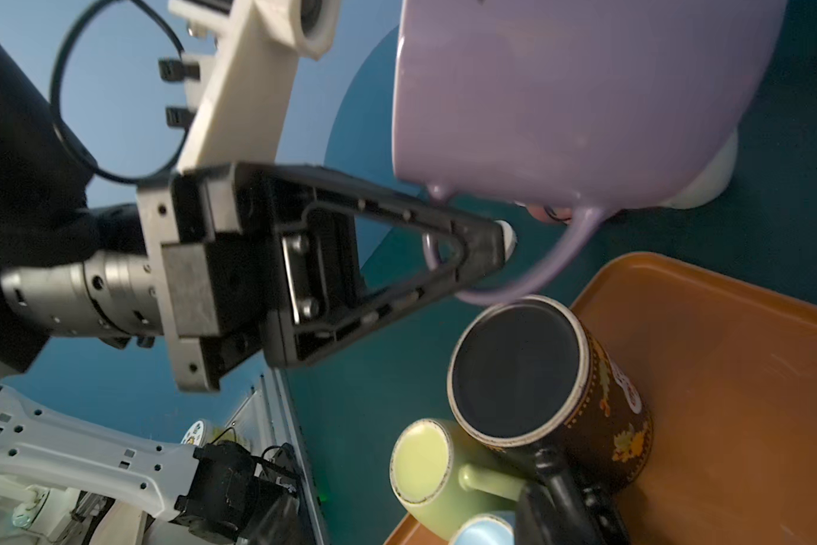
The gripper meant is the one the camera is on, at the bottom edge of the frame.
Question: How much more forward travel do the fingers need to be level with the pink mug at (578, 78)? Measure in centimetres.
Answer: roughly 5.6 centimetres

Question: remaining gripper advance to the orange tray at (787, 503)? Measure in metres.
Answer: roughly 0.094 metres

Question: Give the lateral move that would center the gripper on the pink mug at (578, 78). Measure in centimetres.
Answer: right by 5.0 centimetres

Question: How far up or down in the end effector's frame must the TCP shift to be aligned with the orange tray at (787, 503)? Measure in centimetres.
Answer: down by 11.5 centimetres

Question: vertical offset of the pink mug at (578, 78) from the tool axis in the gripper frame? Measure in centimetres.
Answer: up by 8.8 centimetres

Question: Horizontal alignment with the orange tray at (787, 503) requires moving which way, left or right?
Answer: right

